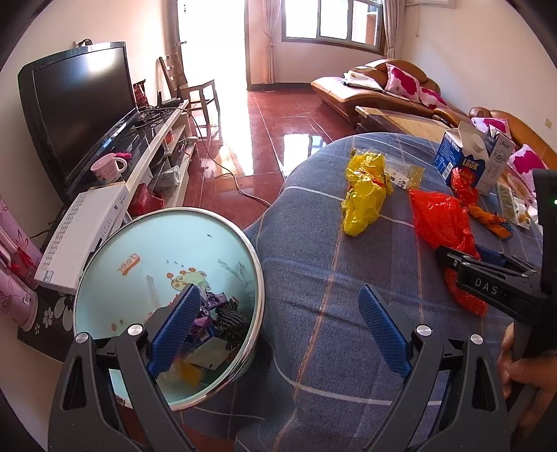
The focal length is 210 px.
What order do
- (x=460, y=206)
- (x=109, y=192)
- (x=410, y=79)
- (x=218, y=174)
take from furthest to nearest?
(x=410, y=79), (x=218, y=174), (x=109, y=192), (x=460, y=206)

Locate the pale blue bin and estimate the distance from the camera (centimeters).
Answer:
[104,264], 20.3 centimeters

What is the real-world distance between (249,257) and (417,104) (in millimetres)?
2576

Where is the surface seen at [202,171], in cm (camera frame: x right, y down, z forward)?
(-53.0, -39.9, 139.3)

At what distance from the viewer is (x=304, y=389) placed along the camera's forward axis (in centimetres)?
11.2

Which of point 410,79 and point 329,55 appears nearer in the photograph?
point 410,79

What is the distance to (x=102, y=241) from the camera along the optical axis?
381 mm

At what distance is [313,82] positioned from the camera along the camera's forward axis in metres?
2.12

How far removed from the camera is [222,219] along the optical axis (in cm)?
22.6

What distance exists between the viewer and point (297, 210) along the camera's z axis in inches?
8.55

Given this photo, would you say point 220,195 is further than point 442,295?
Yes

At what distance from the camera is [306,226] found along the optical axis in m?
0.20

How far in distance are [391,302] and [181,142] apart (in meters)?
1.42

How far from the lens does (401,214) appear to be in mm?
225

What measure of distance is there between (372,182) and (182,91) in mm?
2308

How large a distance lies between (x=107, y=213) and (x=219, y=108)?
7.106 ft

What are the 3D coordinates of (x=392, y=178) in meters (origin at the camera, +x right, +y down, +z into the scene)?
(0.155, -0.068, 0.257)

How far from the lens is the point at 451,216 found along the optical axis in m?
0.18
